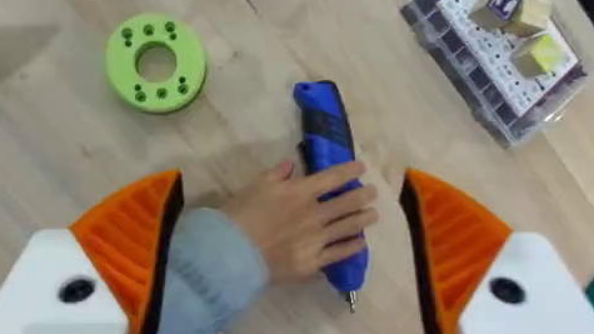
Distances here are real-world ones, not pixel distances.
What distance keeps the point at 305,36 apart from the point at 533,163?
276 mm

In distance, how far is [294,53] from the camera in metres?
0.45

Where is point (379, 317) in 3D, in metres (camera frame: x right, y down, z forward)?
(0.087, 0.160, 0.489)

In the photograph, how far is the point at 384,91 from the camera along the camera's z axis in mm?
464

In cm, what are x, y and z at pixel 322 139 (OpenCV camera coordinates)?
(2.2, -2.5, 41.7)

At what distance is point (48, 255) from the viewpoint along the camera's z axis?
0.13 m

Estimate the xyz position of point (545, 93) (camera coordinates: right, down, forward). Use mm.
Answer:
(239, -71, 450)

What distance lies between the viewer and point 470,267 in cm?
13.8

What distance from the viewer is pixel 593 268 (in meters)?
0.52

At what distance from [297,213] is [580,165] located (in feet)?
1.09

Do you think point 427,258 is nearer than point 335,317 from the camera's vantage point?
Yes

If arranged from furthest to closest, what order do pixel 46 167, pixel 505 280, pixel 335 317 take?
1. pixel 335 317
2. pixel 46 167
3. pixel 505 280

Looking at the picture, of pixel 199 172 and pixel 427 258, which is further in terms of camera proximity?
pixel 199 172

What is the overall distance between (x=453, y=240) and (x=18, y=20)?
42.7cm

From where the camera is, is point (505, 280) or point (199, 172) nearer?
point (505, 280)

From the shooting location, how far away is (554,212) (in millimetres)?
504

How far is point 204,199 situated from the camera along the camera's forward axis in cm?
44.8

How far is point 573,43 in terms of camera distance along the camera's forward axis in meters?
0.44

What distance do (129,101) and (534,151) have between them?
0.41 m

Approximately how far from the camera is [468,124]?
0.48 m

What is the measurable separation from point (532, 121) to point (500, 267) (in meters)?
0.38

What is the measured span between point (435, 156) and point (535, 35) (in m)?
0.14

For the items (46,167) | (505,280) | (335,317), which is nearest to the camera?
(505,280)
